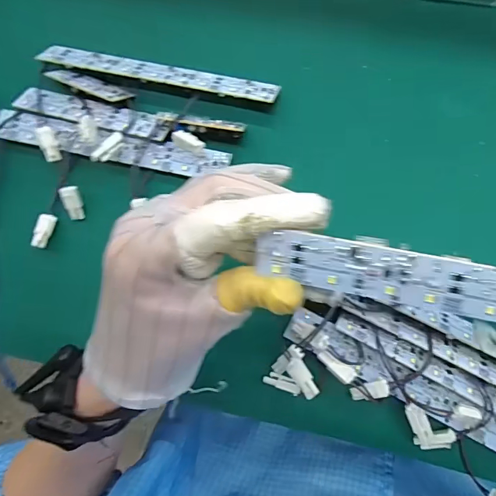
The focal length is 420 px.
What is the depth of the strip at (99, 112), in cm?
33.2
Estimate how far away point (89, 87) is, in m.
0.328
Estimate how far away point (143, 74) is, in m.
0.325
